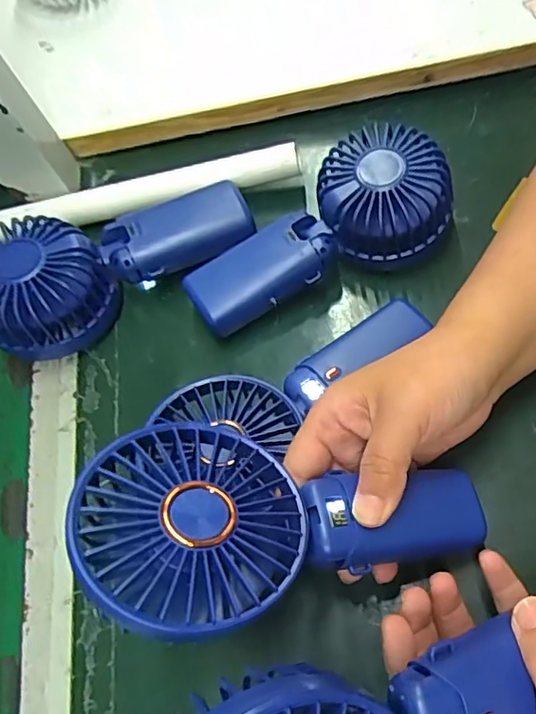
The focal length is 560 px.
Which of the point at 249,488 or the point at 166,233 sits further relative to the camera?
the point at 166,233

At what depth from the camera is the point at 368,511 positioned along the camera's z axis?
0.234 meters

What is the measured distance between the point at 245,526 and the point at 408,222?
0.745ft

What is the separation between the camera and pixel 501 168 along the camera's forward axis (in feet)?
1.338

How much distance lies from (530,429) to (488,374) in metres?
0.073

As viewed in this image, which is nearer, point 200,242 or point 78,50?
point 200,242

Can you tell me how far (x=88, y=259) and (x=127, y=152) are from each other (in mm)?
132

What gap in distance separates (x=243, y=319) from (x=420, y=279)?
0.395 feet

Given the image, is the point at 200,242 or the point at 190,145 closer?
the point at 200,242

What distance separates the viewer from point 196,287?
15.06 inches

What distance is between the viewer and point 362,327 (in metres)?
0.341

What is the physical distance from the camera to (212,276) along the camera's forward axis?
384 millimetres

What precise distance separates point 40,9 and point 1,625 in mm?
473

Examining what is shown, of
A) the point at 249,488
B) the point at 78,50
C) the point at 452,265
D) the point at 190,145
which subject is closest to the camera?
the point at 249,488

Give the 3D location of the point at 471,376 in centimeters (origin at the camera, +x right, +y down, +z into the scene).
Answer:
(9.7, 1.2, 24.9)

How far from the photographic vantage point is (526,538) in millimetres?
273

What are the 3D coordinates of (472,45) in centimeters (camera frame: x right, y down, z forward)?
(15.6, -21.2, 43.4)

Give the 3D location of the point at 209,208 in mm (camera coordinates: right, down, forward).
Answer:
(-28, -87, 415)

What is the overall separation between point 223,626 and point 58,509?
0.658ft

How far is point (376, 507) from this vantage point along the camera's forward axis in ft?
0.765

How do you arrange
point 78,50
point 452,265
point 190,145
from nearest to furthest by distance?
point 452,265 → point 190,145 → point 78,50

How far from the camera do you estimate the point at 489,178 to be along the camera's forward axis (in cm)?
40.6

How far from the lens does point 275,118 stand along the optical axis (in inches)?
18.53
